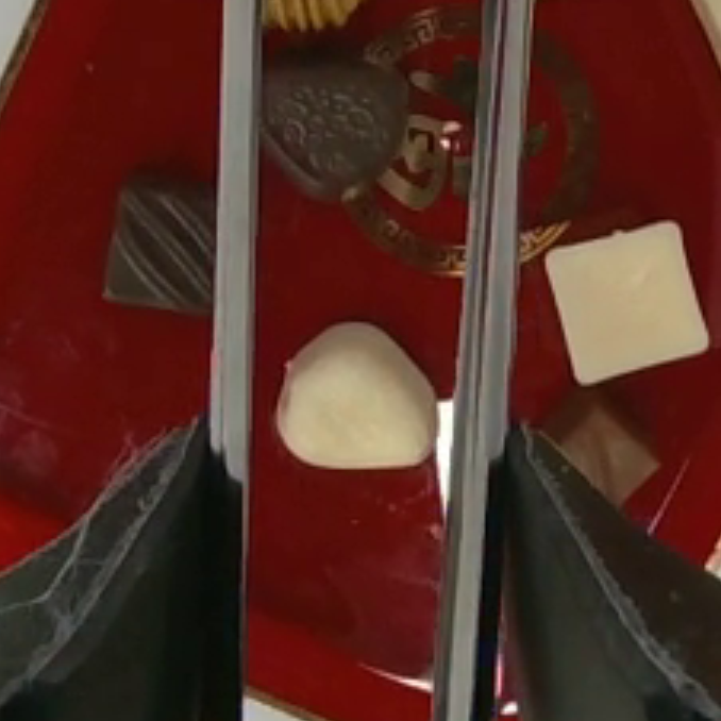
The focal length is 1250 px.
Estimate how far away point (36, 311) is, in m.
0.259
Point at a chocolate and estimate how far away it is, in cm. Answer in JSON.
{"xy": [161, 250], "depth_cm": 24.2}
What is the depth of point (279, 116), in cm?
24.0
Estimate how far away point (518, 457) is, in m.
0.136
